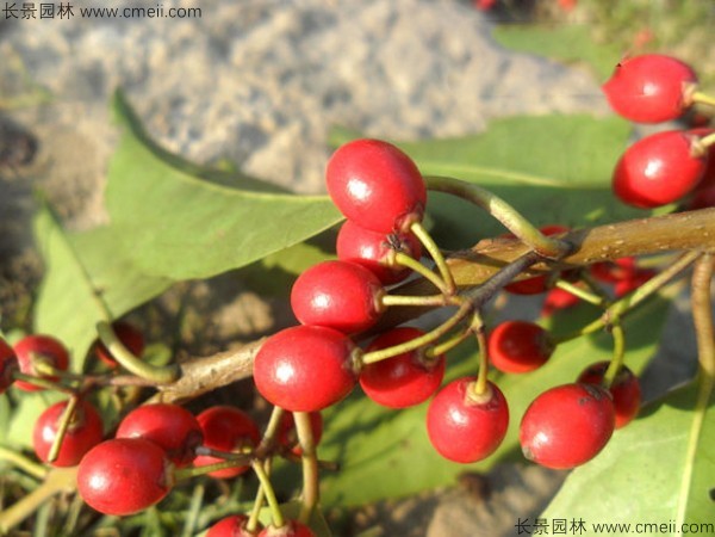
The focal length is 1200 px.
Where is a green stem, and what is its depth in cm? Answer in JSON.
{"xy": [502, 215], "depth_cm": 11.3}
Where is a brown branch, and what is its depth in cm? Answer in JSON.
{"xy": [473, 276], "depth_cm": 12.1}
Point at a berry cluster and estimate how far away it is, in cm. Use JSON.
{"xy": [415, 351], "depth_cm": 11.4}
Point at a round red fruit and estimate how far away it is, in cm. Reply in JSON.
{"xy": [305, 368], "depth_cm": 10.6}
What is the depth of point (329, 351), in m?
0.107
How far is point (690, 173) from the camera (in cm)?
13.2
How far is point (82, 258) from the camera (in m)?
0.172
